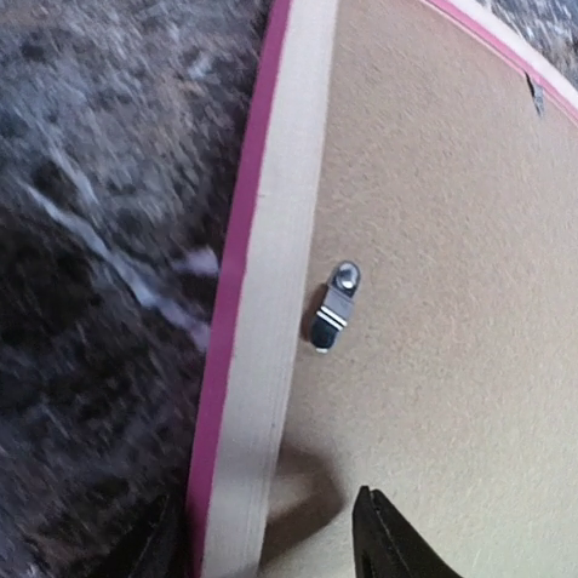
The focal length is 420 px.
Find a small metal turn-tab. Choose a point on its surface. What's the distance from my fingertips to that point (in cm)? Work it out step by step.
Where the fingertips would meet: pixel (270, 512), depth: about 9.2 cm
Small metal turn-tab: pixel (335, 312), depth: about 10.8 cm
Ahead = object depth - fingertip depth = 10.8 - 9.2 = 1.6 cm
Right of the fingertips: about 1.7 cm
Down from the fingertips: about -4.9 cm
Straight-line distance = sqrt(ahead^2 + right^2 + down^2) = sqrt(1.6^2 + 1.7^2 + (-4.9)^2) = 5.4 cm
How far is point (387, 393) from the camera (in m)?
0.113
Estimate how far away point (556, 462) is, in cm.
14.5
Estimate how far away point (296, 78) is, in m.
0.106
